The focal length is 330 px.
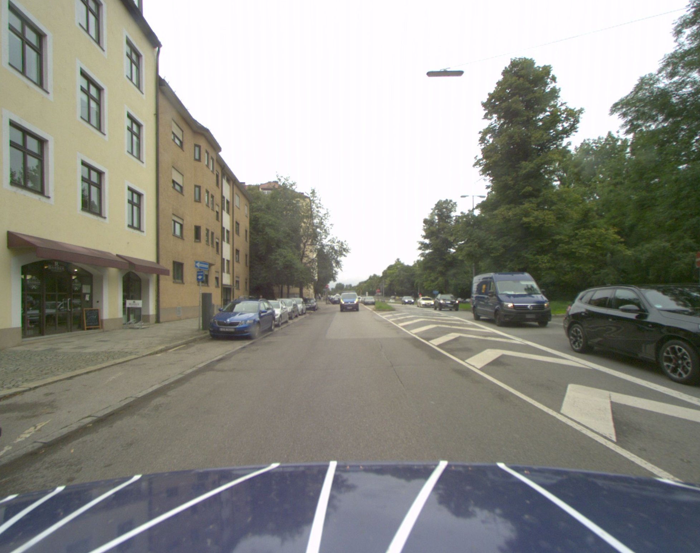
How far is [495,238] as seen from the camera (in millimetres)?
27722

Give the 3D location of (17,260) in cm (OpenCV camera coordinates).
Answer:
(-962, -46, 901)

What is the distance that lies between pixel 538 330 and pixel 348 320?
11165 mm

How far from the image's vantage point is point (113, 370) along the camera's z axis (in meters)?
7.10

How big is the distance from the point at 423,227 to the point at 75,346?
48878mm

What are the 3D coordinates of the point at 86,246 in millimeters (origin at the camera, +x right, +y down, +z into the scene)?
(-9802, -1120, 11770)

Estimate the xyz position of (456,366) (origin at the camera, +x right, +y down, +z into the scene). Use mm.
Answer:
(2457, 2081, 7550)

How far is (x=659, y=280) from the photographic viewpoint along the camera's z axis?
48213 mm

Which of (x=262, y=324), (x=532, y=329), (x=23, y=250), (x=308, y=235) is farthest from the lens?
(x=308, y=235)

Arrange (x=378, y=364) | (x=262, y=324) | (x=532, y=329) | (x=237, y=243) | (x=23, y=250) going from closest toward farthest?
(x=378, y=364) → (x=23, y=250) → (x=262, y=324) → (x=532, y=329) → (x=237, y=243)

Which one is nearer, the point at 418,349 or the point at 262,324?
the point at 418,349

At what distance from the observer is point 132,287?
15.9 meters

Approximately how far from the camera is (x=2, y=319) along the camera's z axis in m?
8.45

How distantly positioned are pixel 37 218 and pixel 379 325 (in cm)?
1429

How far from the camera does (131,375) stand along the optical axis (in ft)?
22.2

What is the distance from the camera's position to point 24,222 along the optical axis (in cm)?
932

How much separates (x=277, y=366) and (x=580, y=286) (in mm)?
69657

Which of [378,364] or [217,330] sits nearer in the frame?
[378,364]

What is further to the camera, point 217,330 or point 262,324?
point 262,324

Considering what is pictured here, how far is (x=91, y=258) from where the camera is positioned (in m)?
11.0

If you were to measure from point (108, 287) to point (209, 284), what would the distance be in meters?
11.6

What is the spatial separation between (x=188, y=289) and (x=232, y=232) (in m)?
11.4

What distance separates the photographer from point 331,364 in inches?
315
